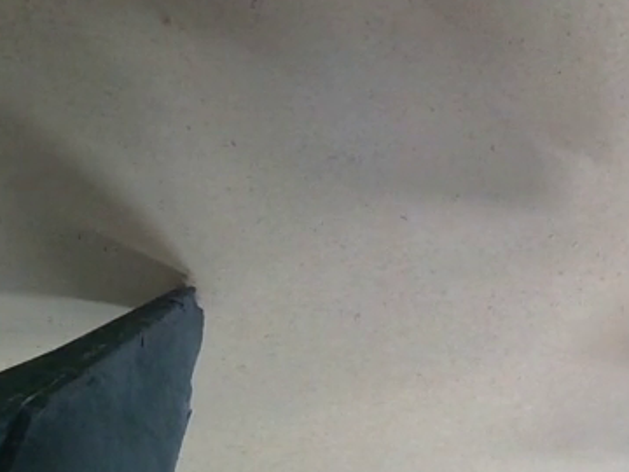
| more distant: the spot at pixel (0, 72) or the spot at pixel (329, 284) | the spot at pixel (329, 284) |
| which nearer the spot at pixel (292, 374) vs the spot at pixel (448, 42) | the spot at pixel (448, 42) |
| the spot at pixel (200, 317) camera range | 15.2 centimetres |
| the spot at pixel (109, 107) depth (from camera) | 12.2 centimetres |
